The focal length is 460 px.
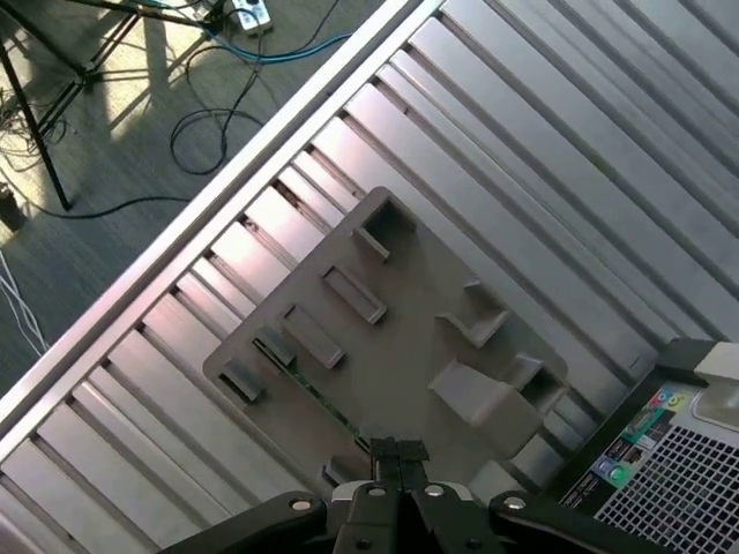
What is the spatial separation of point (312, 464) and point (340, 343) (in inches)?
3.84

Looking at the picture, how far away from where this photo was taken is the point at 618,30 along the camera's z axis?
1.270 feet

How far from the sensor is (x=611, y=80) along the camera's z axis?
0.39m

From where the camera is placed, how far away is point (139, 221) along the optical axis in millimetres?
1198

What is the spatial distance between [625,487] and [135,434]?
0.37 meters

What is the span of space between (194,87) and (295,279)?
1.08 meters

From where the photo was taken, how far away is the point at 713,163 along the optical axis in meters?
0.39

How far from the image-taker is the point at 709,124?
0.39 metres

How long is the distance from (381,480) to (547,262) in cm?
29.7

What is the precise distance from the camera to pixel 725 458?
26.8 centimetres

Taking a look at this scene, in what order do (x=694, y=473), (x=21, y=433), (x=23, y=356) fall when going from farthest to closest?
(x=23, y=356) → (x=21, y=433) → (x=694, y=473)

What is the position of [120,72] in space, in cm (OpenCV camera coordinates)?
(-65.9, -56.6, 120.8)

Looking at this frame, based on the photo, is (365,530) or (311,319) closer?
(365,530)

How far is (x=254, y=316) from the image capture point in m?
0.36

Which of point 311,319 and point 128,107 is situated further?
point 128,107

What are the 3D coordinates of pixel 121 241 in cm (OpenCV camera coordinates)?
(-64.6, -11.0, 119.5)

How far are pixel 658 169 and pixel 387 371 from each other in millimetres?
285

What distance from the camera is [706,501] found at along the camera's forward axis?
0.843ft

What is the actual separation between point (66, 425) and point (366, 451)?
0.24m

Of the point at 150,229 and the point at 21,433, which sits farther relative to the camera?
the point at 150,229

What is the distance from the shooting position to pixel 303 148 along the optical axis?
1.241 feet

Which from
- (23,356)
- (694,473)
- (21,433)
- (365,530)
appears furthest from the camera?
(23,356)

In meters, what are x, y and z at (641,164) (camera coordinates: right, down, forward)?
(0.231, -0.101, 0.383)
